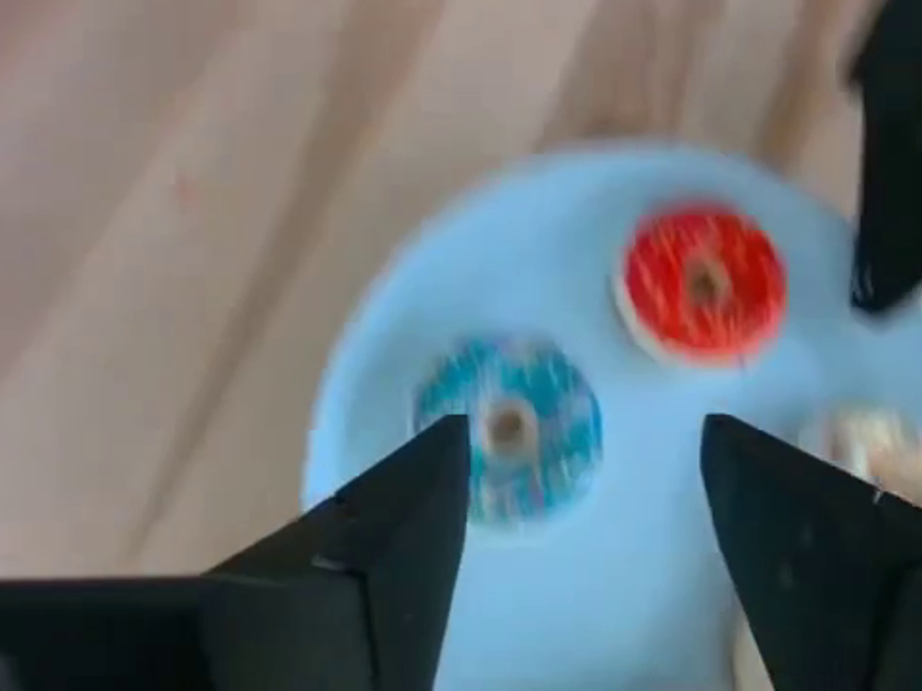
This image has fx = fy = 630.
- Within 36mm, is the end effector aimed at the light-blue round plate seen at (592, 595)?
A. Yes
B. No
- B. No
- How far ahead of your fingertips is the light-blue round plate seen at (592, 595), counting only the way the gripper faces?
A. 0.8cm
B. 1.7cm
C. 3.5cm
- C. 3.5cm
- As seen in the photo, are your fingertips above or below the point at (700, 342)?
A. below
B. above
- A. below
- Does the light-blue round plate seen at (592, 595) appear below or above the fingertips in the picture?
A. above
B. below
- B. below
